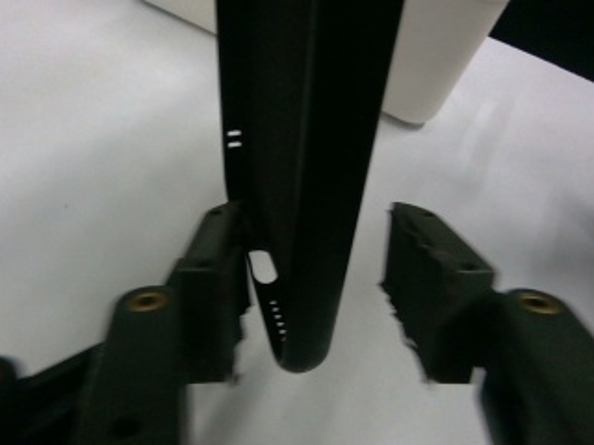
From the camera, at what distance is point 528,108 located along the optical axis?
13.42 inches

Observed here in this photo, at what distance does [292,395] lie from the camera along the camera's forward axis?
6.08 inches

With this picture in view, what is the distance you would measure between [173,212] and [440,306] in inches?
5.96

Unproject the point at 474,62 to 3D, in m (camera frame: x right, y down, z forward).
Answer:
(0.161, -0.147, 0.372)

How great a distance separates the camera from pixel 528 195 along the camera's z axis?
0.871ft

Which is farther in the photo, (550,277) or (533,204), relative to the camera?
(533,204)

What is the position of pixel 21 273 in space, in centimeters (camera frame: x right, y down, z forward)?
(-11.4, 2.1, 16.0)

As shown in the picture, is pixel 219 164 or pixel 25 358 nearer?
pixel 25 358

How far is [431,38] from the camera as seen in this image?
237mm

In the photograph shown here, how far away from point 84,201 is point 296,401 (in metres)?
0.134

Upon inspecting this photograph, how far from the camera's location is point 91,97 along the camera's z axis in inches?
9.36

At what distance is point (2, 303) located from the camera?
15.1 centimetres

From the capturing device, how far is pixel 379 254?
0.208 m

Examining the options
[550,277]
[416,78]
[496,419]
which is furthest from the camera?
[416,78]

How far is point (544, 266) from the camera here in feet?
0.749

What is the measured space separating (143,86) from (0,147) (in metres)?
0.092

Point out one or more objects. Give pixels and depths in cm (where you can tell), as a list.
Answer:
- tray [433,63]: 24.7 cm
- phone case [305,186]

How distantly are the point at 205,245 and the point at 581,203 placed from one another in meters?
0.284
